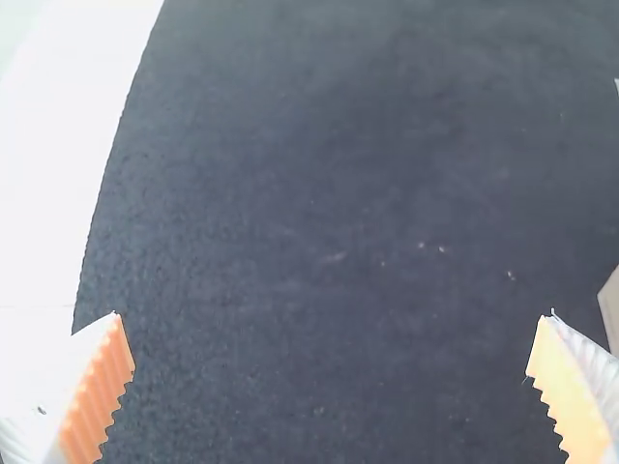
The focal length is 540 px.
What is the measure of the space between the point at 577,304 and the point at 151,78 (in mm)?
509

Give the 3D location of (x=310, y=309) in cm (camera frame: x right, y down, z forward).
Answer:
(-1.7, 5.0, 39.4)

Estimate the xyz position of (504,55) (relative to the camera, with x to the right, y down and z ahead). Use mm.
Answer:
(208, -227, 585)

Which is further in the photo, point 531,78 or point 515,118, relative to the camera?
point 531,78

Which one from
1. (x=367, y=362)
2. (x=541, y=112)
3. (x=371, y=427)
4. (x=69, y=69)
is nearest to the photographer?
(x=371, y=427)

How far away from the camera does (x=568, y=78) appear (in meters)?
0.56

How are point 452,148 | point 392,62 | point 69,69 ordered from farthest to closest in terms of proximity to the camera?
1. point 69,69
2. point 392,62
3. point 452,148

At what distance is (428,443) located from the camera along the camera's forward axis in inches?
13.17

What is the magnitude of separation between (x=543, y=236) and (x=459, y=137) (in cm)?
13.1

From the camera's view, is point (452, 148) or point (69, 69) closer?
point (452, 148)

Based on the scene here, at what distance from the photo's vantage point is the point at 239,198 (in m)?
0.46

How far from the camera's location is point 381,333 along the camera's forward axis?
383 mm

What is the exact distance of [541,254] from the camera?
0.42 m

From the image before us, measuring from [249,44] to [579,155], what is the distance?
399 mm

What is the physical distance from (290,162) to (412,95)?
0.16 m

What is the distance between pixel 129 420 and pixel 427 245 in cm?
27.1

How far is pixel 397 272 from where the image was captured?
0.41m

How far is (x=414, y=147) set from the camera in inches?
19.27

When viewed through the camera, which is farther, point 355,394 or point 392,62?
point 392,62

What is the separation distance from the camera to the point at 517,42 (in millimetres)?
605

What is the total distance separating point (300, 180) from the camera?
0.47 m

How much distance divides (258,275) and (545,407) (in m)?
0.24

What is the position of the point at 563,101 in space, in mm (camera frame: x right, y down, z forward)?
(261, -160, 537)
